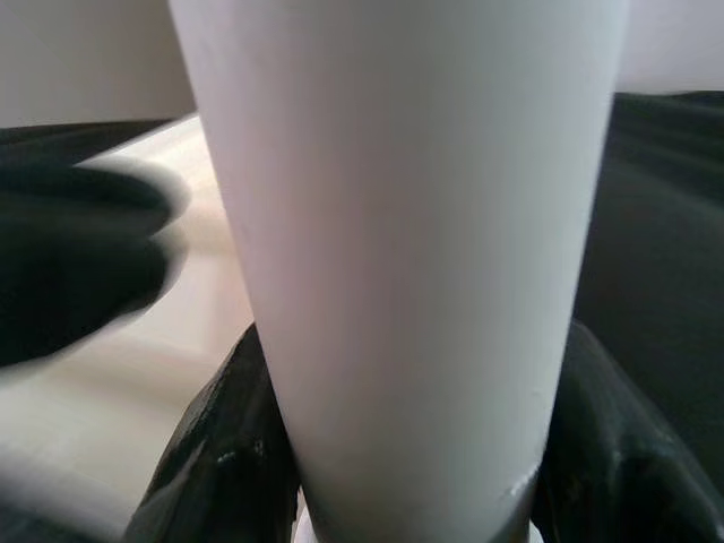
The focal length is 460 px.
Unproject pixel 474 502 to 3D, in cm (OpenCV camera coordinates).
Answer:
(1.4, 3.0, 5.7)

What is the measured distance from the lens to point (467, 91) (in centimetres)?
4.7

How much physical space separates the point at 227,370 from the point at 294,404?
0.01 metres

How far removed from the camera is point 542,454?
61mm

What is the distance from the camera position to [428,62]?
4.6 cm

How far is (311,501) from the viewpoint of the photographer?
0.07 metres

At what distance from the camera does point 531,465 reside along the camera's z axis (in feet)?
0.20

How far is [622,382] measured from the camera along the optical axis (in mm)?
59

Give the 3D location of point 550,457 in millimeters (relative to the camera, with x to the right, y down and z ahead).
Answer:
(25, 25, 60)

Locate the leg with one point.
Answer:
[396,225]

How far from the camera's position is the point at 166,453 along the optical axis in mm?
60

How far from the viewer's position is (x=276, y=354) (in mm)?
58

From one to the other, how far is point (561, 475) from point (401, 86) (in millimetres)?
51

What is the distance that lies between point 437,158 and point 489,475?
39 mm
